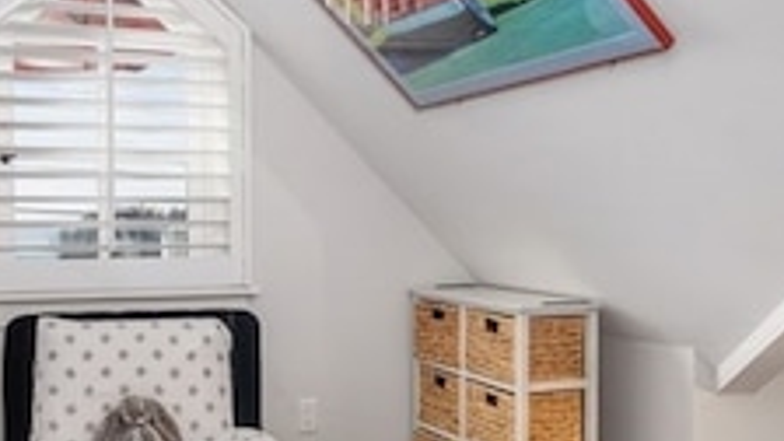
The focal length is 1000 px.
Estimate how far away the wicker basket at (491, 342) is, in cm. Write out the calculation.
Edge pixels: (491, 313), (491, 379)
Actual size ~ 22.5 cm
Apparent size = 379 - 313 = 66 px
Depth = focal length * actual size / apparent size = 1000 * 22.5 / 66 = 340.9 cm
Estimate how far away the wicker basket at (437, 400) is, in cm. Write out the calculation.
Edge pixels: (437, 366), (436, 429)
Actual size ~ 23.5 cm
Apparent size = sqrt((437 - 436)**2 + (429 - 366)**2) = 63 px
Depth = focal length * actual size / apparent size = 1000 * 23.5 / 63 = 373.0 cm
